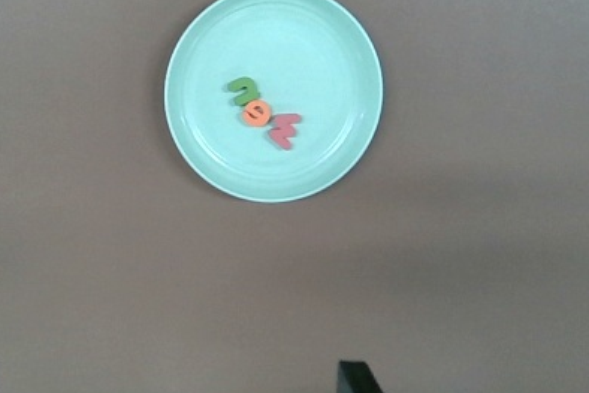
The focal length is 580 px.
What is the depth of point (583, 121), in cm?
55.3
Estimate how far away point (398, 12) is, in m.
0.532
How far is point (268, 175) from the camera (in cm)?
55.6
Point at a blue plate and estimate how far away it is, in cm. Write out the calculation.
Position in the image: (287, 38)
Endpoints: (196, 170), (351, 15)
Size in pixels = sqrt((351 - 196)^2 + (170 - 15)^2) = 219 px
Actual size: about 19.8 cm
Distance = focal length * actual size / size in pixels = 580 * 19.8 / 219 = 52.4 cm
